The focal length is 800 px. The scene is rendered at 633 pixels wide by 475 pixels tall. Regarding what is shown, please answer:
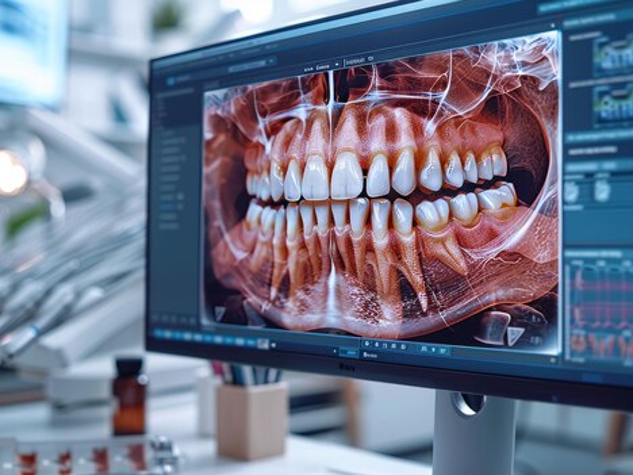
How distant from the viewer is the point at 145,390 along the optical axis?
100 cm

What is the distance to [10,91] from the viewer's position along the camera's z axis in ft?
7.65

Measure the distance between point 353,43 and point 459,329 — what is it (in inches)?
11.0

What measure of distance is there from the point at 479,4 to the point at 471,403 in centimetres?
35

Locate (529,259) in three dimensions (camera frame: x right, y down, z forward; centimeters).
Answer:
(16, 2, 62)

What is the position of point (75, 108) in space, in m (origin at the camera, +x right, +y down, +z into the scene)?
(-0.88, -0.47, 2.86)

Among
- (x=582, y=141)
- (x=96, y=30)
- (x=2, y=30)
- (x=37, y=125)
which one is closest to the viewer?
(x=582, y=141)

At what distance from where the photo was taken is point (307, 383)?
2646mm

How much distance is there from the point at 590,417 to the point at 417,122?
3276 mm

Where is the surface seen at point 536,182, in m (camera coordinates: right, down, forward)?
(0.17, -0.04, 0.62)

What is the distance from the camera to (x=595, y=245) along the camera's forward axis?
1.92ft

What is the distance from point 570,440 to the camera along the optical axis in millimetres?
3679

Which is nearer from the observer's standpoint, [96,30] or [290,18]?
[290,18]

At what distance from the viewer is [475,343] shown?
2.15 feet

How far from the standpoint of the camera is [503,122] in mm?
645

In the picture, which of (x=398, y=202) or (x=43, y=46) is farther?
(x=43, y=46)

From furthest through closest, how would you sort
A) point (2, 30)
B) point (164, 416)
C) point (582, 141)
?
point (2, 30) → point (164, 416) → point (582, 141)

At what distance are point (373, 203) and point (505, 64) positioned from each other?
167 millimetres

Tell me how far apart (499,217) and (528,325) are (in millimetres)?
89

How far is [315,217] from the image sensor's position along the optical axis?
76 centimetres

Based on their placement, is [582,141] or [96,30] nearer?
[582,141]

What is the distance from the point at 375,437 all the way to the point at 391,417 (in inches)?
5.0

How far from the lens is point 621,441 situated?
10.7 ft
